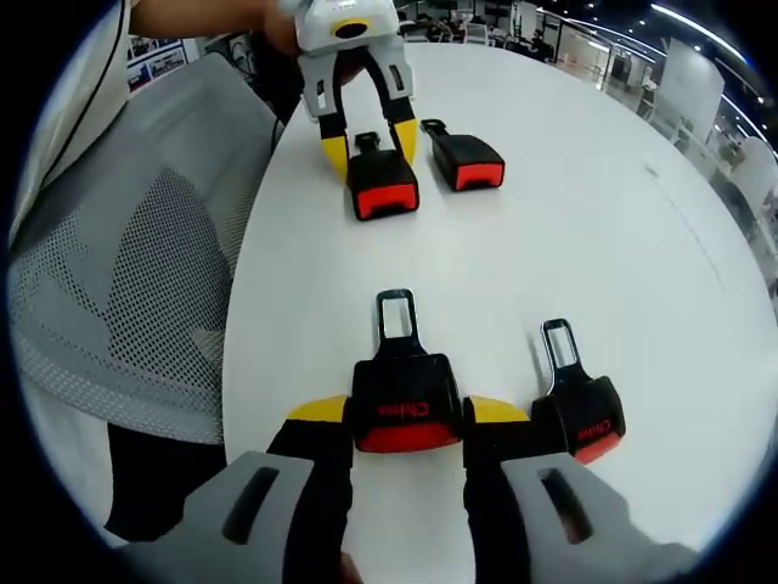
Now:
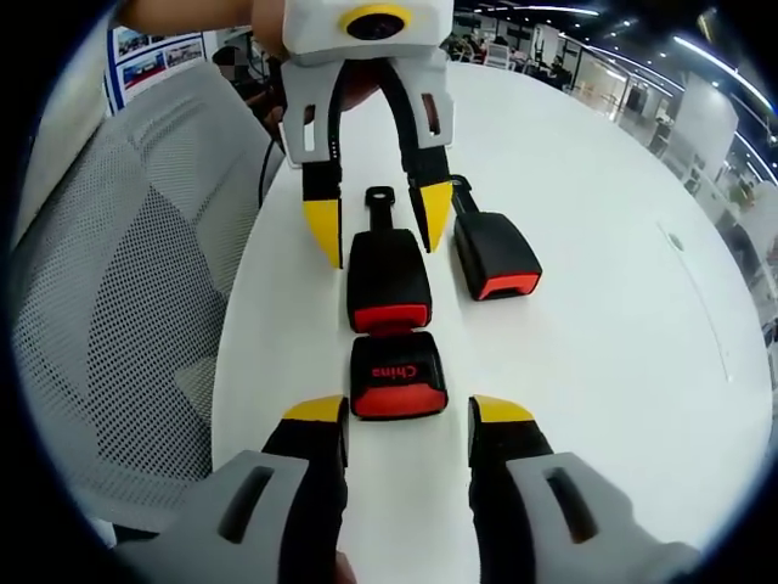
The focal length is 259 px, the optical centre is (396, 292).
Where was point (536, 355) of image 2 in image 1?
[514, 229]
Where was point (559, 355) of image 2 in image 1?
[536, 231]
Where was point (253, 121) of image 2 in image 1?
[260, 103]
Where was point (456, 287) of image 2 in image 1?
[438, 188]
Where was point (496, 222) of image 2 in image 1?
[466, 139]
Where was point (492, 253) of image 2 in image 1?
[462, 153]
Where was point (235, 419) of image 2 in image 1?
[253, 304]
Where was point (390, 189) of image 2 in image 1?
[374, 133]
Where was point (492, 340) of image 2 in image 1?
[473, 218]
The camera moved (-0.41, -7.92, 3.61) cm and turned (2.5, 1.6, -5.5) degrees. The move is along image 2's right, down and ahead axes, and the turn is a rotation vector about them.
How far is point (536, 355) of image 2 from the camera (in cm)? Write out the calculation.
Same point in image 1: (514, 229)
Lens distortion: too large to triangulate
Estimated depth ≈ 16.2 cm
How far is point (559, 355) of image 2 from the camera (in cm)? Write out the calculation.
Same point in image 1: (536, 231)
Lens distortion: too large to triangulate
Estimated depth ≈ 16.1 cm
